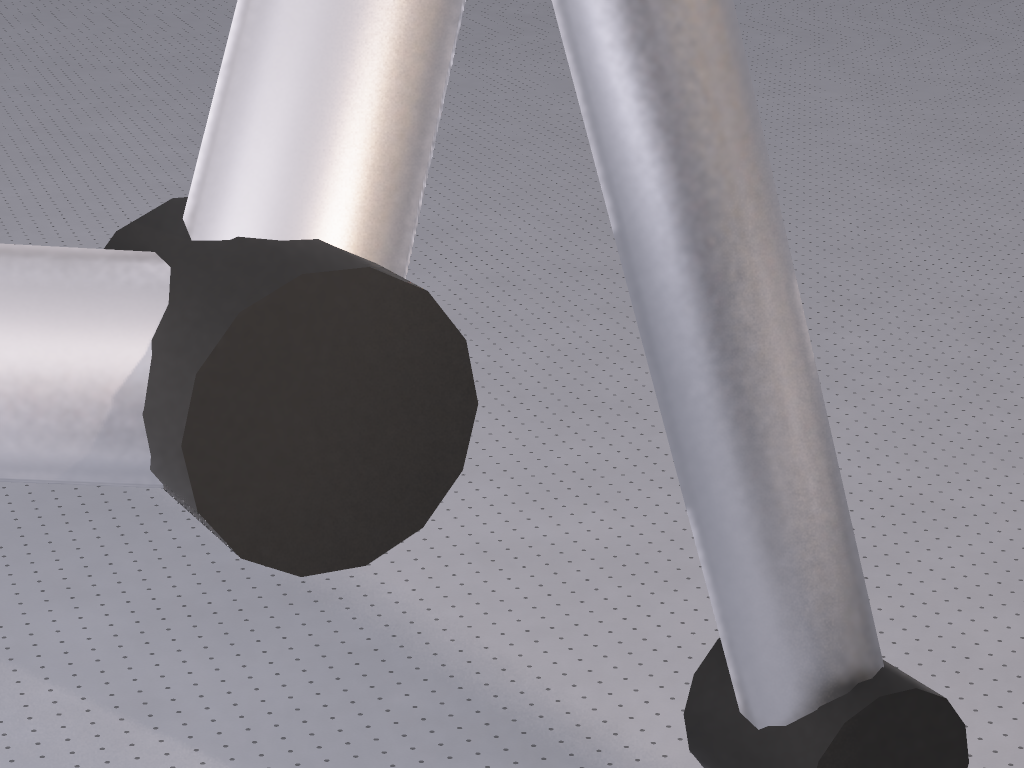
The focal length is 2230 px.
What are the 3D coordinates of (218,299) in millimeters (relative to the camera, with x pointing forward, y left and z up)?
(357, 47, 14)

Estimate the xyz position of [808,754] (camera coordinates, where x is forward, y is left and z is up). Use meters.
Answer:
(0.570, -0.076, -0.094)

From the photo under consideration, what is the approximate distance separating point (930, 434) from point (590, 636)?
323 mm

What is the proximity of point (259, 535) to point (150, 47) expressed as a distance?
6.441ft

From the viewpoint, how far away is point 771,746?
582 mm

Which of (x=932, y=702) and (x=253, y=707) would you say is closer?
(x=932, y=702)

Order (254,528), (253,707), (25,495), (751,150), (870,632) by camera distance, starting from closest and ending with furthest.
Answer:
1. (254,528)
2. (751,150)
3. (870,632)
4. (253,707)
5. (25,495)

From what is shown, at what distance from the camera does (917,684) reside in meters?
0.584

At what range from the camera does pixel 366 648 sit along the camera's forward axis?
0.899 meters

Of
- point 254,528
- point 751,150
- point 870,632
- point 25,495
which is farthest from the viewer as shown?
point 25,495

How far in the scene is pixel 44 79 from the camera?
2082mm

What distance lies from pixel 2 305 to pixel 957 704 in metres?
0.576

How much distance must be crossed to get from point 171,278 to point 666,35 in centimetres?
16.3

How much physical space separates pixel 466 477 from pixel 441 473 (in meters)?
0.714

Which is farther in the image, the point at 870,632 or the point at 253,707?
the point at 253,707

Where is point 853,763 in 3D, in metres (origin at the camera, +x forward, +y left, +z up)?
(0.572, -0.088, -0.097)

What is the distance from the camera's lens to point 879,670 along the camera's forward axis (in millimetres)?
586

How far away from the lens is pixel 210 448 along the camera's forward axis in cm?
35.4

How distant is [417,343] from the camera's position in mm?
368

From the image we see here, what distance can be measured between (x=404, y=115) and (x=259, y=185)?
0.097 feet

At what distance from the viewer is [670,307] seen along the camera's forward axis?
52.7cm

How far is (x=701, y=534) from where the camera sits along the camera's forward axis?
0.564 m
